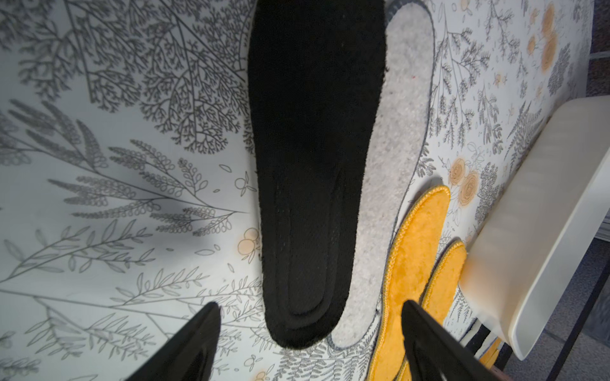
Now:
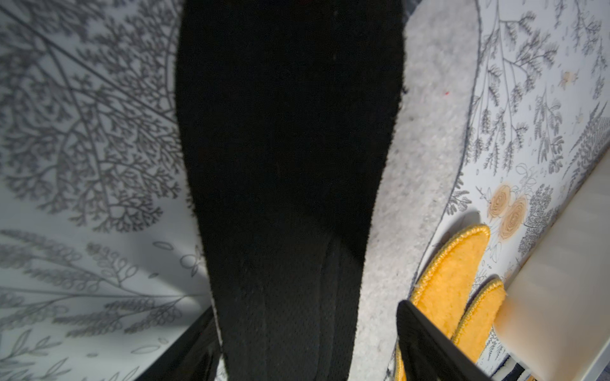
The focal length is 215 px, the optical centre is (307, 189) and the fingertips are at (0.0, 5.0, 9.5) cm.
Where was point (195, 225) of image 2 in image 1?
[247, 155]
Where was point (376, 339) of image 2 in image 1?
[368, 272]
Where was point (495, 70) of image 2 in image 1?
[447, 67]
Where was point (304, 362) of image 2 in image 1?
[315, 281]
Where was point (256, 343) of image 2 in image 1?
[282, 257]
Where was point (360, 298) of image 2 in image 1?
[357, 233]
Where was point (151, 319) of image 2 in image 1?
[211, 227]
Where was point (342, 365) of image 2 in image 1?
[343, 287]
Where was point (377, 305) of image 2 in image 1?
[369, 241]
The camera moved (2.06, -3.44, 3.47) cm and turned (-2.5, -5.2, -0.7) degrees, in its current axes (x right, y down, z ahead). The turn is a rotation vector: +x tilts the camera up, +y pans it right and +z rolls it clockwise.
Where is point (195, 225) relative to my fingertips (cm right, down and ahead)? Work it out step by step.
Same point in image 1: (247, 155)
Lens distortion: small
Corrected for the turn = (247, 155) rotated by (2.5, 5.2, 0.7) degrees = (268, 146)
Disparity in y = 146 − 225 = -79 px
Pixels from centre = 146 − 189 = -43 px
Depth = (focal length × move down − pixels from centre × move ahead) / disparity = (215 × (-3.44) − (-43) × 3.47) / (-79) = (-739.6 − (-149.21)) / (-79) = -590.39 / (-79) = 7.5 cm
Right of the camera = (x − centre x) × depth / focal length = (195 − 307) × 7.5 / 215 = -3.9 cm
Down from the camera = (y − centre y) × depth / focal length = (225 − 189) × 7.5 / 215 = 1.3 cm
From the fingertips = (right, down, depth) − fingertips = (-3.9, 1.3, 7.5) − (0.0, 5.0, 9.5) = (-3.9, -3.7, -2.0) cm
Between the fingers? no
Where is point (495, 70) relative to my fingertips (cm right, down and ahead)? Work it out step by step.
Same point in image 1: (447, 67)
Lens distortion: small, but non-square pixels can throw off triangulation
Depth ≈ 12.7 cm
Right of the camera ≈ 11.1 cm
Down from the camera ≈ -6.6 cm
From the fingertips = (right, down, depth) − fingertips = (11.1, -6.6, 12.7) − (0.0, 5.0, 9.5) = (11.1, -11.6, 3.2) cm
Between the fingers? no
